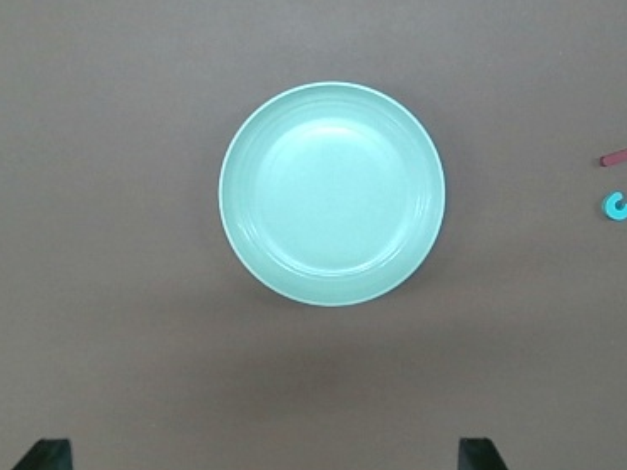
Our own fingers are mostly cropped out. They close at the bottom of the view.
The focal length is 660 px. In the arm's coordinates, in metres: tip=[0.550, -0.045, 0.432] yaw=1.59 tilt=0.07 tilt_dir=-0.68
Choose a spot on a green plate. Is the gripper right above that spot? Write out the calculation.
Green plate: at (331, 172)
Spot straight below the gripper: (320, 206)
Error right in the image ≈ 0.011 m
Error up in the image ≈ 0.030 m
Image right, in the arm's axes = (cos(yaw), sin(yaw)) = (cos(1.59), sin(1.59)) = (-0.019, 1.000)
Image up, in the arm's axes = (-sin(yaw), cos(yaw)) = (-1.000, -0.019)
Move = error right · image right + error up · image up = 0.011 · (-0.019, 1.000) + 0.030 · (-1.000, -0.019) = (-0.030, 0.010) m
Goal = tip + move = (0.550, -0.045) + (-0.030, 0.010) = (0.520, -0.035) m
Distance to move = √((-0.030)² + 0.010²) = 0.032 m
Lined up (within 0.02 m)? 0.032 ≥ 0.02, so no
